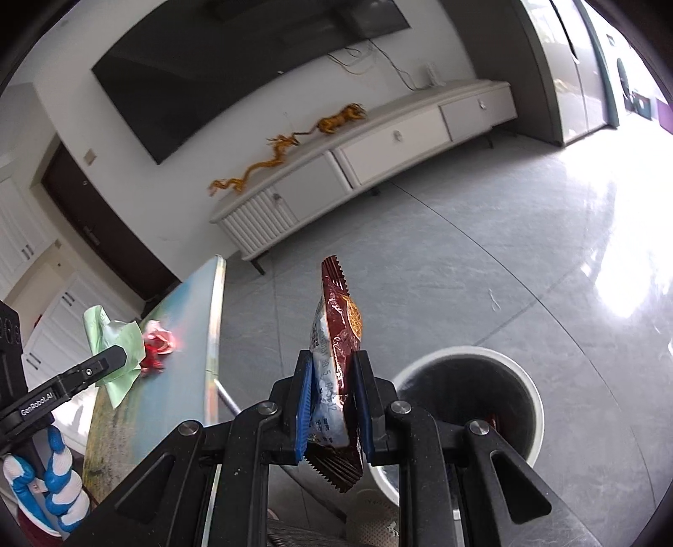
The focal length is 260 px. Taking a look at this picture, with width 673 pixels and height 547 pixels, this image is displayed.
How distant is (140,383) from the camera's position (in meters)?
0.348

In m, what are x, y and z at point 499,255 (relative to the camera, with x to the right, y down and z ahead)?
(0.546, -0.123, 0.709)

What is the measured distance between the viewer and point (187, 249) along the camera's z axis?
4.709 feet

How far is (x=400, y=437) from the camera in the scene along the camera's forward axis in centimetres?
6.6

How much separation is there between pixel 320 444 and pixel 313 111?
4.693 feet

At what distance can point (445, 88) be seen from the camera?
976 mm

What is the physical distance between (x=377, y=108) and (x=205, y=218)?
3.768 feet

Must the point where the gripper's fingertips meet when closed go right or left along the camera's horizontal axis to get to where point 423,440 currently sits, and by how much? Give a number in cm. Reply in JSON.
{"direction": "right", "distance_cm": 2.4}

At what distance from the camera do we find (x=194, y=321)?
0.368 m

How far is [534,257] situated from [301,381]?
0.859m

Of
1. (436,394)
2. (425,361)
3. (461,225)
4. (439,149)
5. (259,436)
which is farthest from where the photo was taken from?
(439,149)

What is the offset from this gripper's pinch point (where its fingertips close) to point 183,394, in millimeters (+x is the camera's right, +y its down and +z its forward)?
(-186, 90, 137)

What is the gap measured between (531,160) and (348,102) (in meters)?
1.015

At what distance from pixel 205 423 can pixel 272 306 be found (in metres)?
0.907

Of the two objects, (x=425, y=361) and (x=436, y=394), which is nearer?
(x=425, y=361)

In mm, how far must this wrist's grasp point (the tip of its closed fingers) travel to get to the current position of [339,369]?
26

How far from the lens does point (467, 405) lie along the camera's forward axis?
414mm

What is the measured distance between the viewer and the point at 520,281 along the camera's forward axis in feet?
2.015

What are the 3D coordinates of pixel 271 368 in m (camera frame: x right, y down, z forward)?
(-0.216, 0.269, 0.875)

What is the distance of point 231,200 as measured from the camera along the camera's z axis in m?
1.113

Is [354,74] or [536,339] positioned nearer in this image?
[536,339]

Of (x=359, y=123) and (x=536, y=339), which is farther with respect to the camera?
(x=359, y=123)

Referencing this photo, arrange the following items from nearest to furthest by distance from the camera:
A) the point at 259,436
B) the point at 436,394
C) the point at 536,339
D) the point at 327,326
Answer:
the point at 259,436 → the point at 327,326 → the point at 436,394 → the point at 536,339

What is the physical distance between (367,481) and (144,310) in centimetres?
238.2

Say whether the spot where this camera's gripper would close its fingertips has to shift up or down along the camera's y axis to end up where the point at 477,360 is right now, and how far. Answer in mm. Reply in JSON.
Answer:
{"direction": "down", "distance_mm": 63}

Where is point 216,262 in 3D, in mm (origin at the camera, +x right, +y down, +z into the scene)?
(-226, -60, 471)

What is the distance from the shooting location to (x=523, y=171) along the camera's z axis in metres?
0.880
